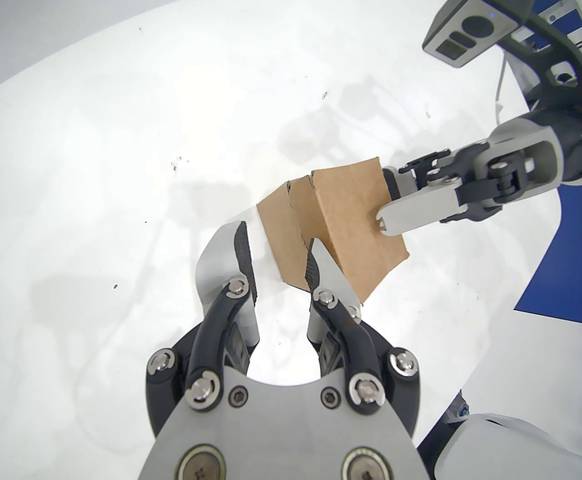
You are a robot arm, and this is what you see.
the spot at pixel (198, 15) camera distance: 19.3 cm.
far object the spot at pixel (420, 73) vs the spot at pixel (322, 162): The spot at pixel (420, 73).
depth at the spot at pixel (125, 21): 17.3 cm.
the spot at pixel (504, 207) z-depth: 34.5 cm.
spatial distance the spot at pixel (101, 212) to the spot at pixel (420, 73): 41.5 cm.
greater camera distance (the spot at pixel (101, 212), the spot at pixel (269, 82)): The spot at pixel (269, 82).
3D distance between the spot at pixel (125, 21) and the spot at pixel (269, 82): 13.9 cm.
